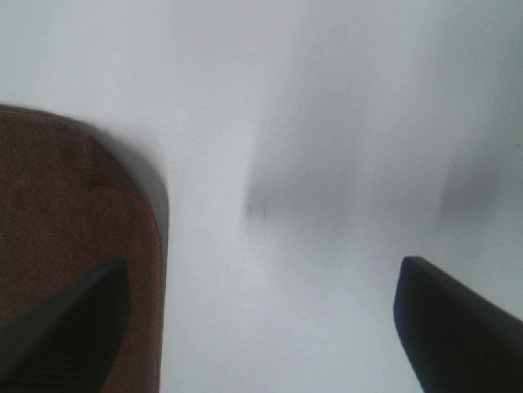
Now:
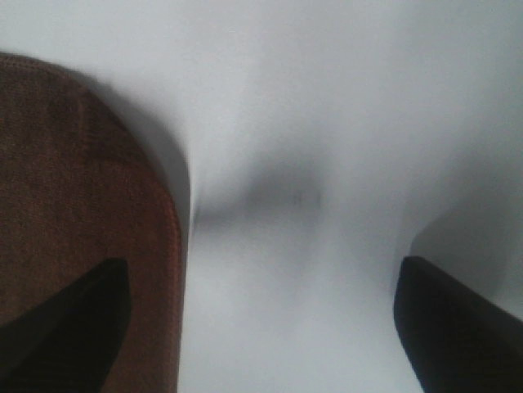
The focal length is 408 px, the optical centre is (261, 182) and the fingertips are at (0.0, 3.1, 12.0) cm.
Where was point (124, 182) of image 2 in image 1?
[117, 205]
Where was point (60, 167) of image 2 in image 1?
[66, 196]
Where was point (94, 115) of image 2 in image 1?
[95, 154]
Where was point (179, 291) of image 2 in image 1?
[160, 291]
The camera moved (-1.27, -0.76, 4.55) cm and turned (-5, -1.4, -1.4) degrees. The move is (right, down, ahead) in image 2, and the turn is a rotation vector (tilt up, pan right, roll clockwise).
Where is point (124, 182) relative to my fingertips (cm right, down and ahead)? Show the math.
Match in image 1: (117, 205)
Lens distortion: small
With the camera's turn undone = (117, 205) rotated by (5, 1.4, 1.4) degrees = (128, 166)
Parallax in y = 166 − 182 = -16 px
Pixels from centre = 166 − 182 = -16 px
Depth = (focal length × move down − pixels from centre × move ahead) ÷ parallax = (408 × (-0.76) − (-16) × 4.55) ÷ (-16) = (-310.08 − (-72.8)) ÷ (-16) = -237.28 ÷ (-16) = 14.8 cm
Right of the camera = (x − centre x) × depth ÷ focal length = (124 − 261) × 14.8 ÷ 408 = -5.0 cm
Down from the camera = (y − centre y) × depth ÷ focal length = (182 − 182) × 14.8 ÷ 408 = 0.0 cm
Offset = (right, down, depth) − fingertips = (-5.0, 0.0, 14.8) − (0.0, 3.1, 12.0) = (-5.0, -3.1, 2.8) cm
Between the fingers? no
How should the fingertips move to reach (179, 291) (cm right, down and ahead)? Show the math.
Match in image 1: (160, 291)
Lens distortion: small
With the camera's turn undone = (160, 291) rotated by (5, 1.4, 1.4) degrees = (170, 251)
Parallax in y = 251 − 291 = -40 px
Pixels from centre = 251 − 182 = 69 px
Depth = (focal length × move down − pixels from centre × move ahead) ÷ parallax = (408 × (-0.76) − 69 × 4.55) ÷ (-40) = (-310.08 − 313.95) ÷ (-40) = -624.03 ÷ (-40) = 15.6 cm
Right of the camera = (x − centre x) × depth ÷ focal length = (179 − 261) × 15.6 ÷ 408 = -3.1 cm
Down from the camera = (y − centre y) × depth ÷ focal length = (291 − 182) × 15.6 ÷ 408 = 4.2 cm
Offset = (right, down, depth) − fingertips = (-3.1, 4.2, 15.6) − (0.0, 3.1, 12.0) = (-3.1, 1.1, 3.6) cm
Between the fingers? no
